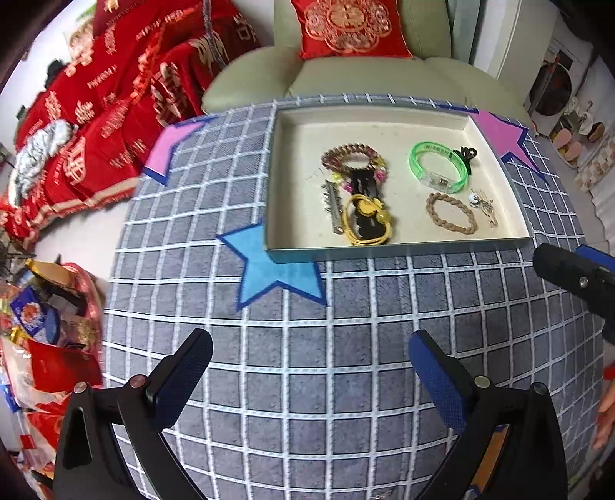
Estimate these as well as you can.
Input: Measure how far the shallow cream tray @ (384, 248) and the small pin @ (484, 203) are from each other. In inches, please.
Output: Just about 6.5 in.
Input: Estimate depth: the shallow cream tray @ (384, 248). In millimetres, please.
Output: 197 mm, roughly.
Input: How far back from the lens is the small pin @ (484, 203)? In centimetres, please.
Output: Around 22.8 cm.
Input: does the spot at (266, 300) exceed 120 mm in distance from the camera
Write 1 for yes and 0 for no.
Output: 1
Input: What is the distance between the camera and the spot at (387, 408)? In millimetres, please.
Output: The spot at (387, 408) sits about 173 mm away.
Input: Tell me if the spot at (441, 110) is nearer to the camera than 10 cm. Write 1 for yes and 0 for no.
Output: 0
